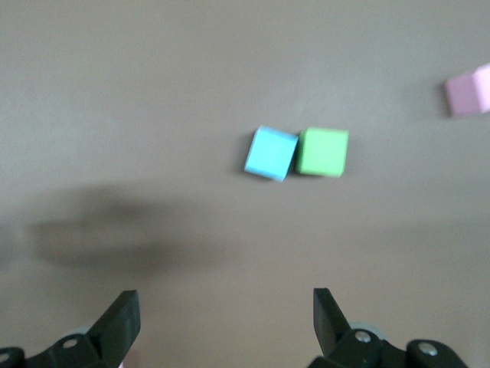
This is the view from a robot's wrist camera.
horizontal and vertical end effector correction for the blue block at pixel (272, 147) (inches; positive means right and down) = (2.0, -3.3)
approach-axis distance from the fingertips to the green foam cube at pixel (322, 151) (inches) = 10.5
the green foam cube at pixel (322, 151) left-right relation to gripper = right
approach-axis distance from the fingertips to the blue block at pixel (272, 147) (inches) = 10.6
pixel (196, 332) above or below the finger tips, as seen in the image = below
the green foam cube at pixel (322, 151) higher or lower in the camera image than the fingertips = higher
